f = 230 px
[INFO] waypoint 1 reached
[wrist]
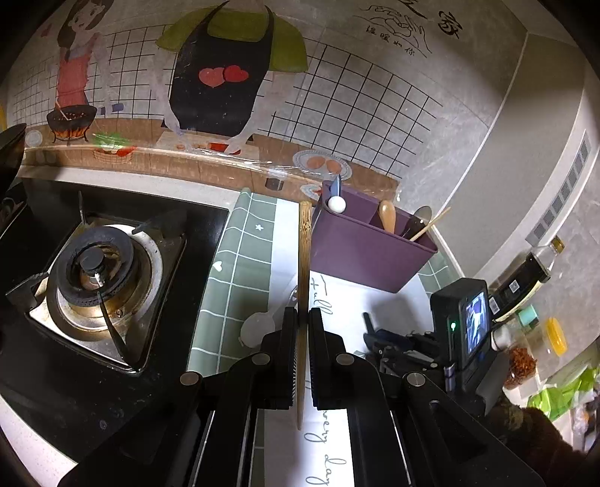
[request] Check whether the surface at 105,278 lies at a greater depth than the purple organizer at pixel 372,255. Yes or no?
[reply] No
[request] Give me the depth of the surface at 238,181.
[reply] Approximately 41.5 cm
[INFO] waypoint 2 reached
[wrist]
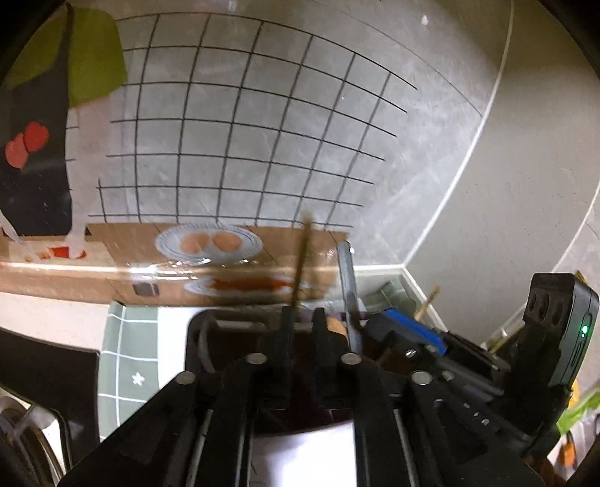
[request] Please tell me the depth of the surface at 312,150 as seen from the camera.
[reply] Approximately 19.6 cm
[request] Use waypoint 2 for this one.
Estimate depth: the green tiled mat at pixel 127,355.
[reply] Approximately 18.3 cm
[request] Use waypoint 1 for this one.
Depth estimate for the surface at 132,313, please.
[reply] Approximately 19.6 cm
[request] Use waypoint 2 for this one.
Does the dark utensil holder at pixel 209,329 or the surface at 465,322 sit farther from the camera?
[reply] The surface at 465,322
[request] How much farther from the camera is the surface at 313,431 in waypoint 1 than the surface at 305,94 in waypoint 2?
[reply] 2.6 cm
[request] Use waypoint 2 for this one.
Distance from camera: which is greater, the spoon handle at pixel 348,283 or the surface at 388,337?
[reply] The spoon handle at pixel 348,283
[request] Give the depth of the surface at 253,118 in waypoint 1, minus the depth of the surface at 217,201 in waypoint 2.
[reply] 14.2 cm
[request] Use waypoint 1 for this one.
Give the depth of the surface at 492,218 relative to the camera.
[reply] Approximately 33.5 cm
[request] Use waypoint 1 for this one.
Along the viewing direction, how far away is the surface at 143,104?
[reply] Approximately 28.7 cm
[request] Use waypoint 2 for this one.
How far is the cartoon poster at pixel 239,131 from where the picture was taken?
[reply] Approximately 16.4 cm
